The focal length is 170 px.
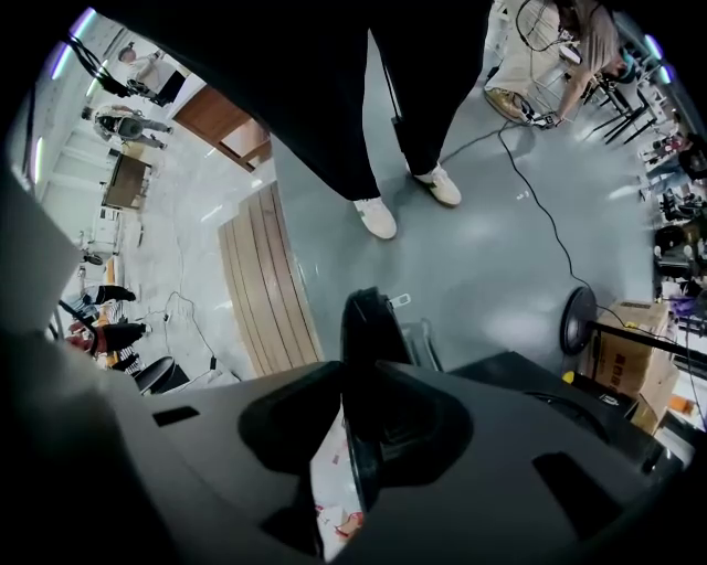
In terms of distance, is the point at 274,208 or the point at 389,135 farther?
the point at 274,208

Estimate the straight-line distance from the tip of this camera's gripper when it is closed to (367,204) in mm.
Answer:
600

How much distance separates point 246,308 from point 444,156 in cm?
139.9

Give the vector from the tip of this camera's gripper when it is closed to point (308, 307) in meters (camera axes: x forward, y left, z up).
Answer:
(0.616, 0.205, -0.062)

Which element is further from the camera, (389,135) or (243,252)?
(243,252)

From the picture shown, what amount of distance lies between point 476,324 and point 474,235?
38.7cm

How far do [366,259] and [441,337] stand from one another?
0.459m

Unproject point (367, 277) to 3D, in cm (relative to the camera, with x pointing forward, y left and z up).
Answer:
(68.0, -4.6, 1.7)

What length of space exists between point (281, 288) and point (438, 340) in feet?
2.665

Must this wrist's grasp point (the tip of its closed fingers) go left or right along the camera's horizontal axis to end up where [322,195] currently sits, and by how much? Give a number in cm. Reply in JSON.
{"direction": "left", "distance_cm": 14.7}

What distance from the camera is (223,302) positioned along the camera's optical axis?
1.169m

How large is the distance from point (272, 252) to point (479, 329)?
1.099m

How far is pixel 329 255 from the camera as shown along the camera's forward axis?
2.292 feet

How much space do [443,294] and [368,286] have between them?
0.314 metres

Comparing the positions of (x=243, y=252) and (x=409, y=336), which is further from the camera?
(x=243, y=252)

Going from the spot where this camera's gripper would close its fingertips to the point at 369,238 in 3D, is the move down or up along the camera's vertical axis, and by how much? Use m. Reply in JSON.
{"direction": "up", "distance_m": 0.230}

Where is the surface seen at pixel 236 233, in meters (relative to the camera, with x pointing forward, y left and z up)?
(0.940, 0.787, 0.320)

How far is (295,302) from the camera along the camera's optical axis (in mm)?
847

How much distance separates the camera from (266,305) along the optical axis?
2.966 feet

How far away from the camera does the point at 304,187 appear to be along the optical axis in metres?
0.705

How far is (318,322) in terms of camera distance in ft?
2.351

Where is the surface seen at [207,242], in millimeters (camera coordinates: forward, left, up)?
(1197, 1357, 361)

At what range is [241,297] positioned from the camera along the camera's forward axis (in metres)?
0.976

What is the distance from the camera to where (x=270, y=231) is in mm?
852

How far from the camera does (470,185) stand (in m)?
0.603
